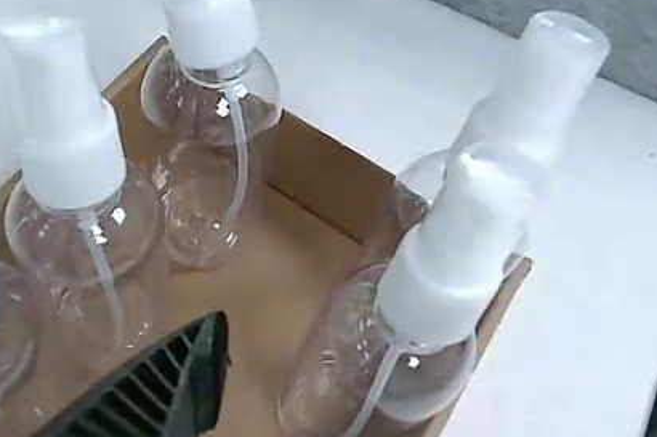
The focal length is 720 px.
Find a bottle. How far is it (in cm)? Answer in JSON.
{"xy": [212, 111], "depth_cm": 19.8}
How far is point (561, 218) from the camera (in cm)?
31.7
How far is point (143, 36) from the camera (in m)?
0.339
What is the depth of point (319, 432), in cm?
22.5
